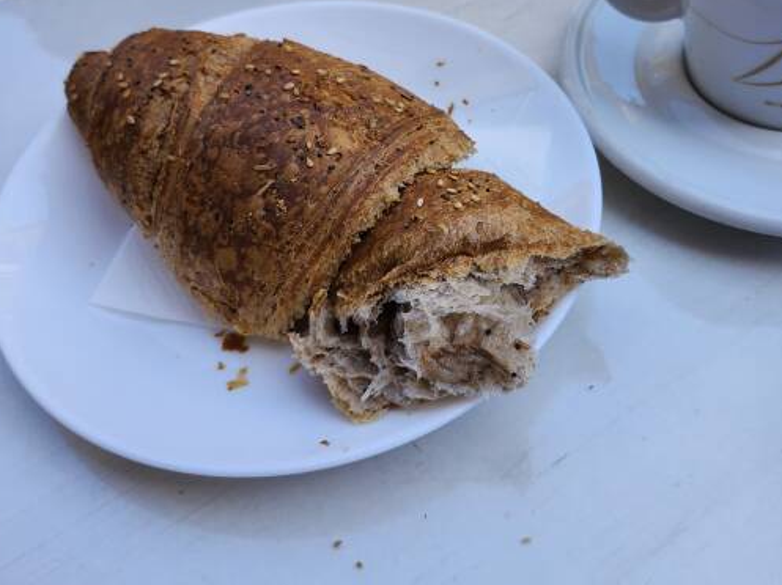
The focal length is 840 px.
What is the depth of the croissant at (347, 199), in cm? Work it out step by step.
Edge pixels: (87, 50), (521, 386)
Actual span ≈ 14.9 cm
Apparent span = √((521 - 87)² + (386 - 50)²) = 549 px
Depth = focal length · actual span / apparent span = 840 · 14.9 / 549 = 22.8 cm
